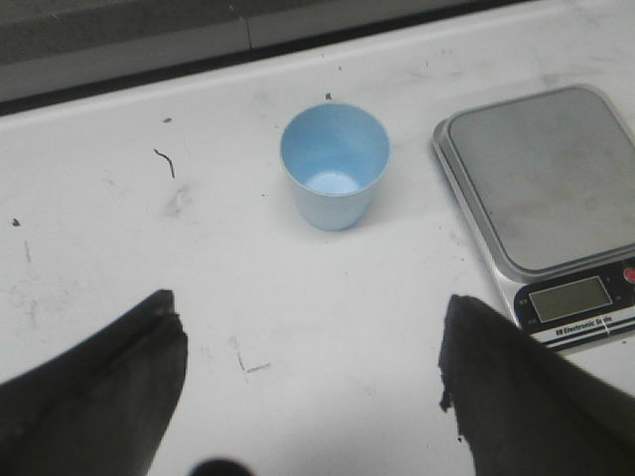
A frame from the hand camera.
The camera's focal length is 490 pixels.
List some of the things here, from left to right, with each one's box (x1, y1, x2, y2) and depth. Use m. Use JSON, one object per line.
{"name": "light blue cup", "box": [281, 103, 390, 230], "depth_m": 0.390}
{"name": "digital kitchen scale", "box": [433, 86, 635, 350], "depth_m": 0.361}

